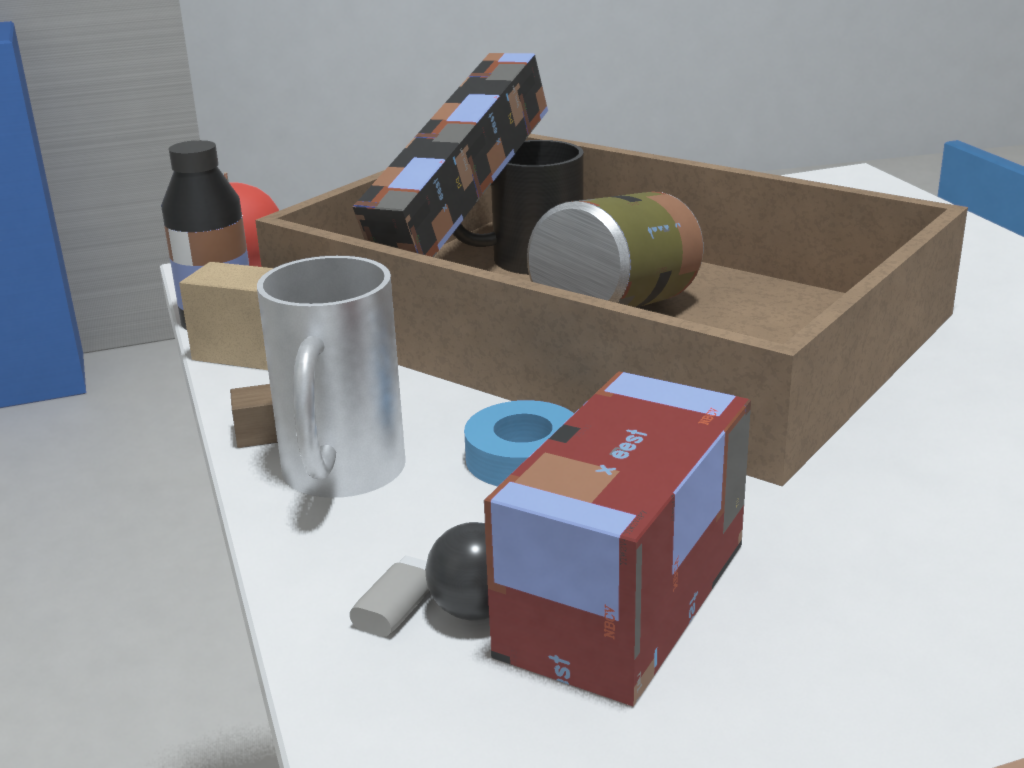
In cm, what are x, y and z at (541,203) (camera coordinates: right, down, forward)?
(2.1, -12.8, 87.1)

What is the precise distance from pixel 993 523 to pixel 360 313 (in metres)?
0.325

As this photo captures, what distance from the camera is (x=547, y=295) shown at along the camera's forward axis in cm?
67.9

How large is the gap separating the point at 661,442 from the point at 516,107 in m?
0.416

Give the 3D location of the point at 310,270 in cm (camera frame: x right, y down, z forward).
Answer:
(-10.6, -6.0, 64.7)

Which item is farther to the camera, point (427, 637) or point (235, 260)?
point (235, 260)

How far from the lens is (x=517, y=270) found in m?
0.899

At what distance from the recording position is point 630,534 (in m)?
0.458

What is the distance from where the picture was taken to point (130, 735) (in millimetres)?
1456

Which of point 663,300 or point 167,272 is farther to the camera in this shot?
point 167,272

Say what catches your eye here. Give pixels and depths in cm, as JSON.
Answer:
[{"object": "mug", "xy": [340, 371], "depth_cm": 60.6}, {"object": "box", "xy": [454, 156], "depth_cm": 80.3}]

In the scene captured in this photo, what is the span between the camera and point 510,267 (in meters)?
0.901

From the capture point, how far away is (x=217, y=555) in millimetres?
1783

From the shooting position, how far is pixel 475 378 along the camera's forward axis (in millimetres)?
739

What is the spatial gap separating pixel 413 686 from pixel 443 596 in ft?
0.133

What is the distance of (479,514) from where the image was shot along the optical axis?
2.033 feet

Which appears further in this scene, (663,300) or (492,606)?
(663,300)

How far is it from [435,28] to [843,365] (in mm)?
2484
